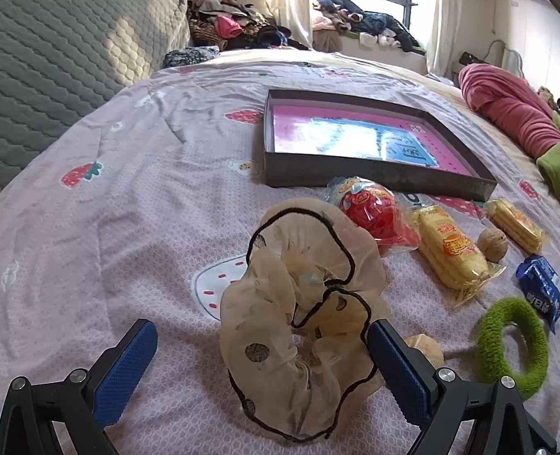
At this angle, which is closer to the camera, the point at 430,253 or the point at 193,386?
the point at 193,386

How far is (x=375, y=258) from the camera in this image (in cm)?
11.2

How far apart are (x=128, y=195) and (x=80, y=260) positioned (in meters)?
0.080

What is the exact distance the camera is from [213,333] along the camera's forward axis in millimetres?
123

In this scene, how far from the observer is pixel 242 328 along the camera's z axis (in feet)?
0.287

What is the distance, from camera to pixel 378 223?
0.457 feet

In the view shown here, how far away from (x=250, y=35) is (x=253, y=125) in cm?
160.2

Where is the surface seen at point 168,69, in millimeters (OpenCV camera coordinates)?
(-360, -544, 666)

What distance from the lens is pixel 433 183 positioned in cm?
23.9

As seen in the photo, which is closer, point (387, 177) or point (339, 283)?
point (339, 283)

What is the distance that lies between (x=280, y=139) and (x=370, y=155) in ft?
0.371

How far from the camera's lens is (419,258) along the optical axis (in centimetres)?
17.3

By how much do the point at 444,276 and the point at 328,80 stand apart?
1.794 feet

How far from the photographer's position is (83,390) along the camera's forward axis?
4.6 cm

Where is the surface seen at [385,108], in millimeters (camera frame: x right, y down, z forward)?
(193, -218, 394)

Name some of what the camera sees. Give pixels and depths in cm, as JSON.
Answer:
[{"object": "beige dotted scrunchie", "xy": [301, 324], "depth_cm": 10.8}]

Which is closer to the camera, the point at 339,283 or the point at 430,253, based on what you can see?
the point at 339,283

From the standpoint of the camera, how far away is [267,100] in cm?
34.0
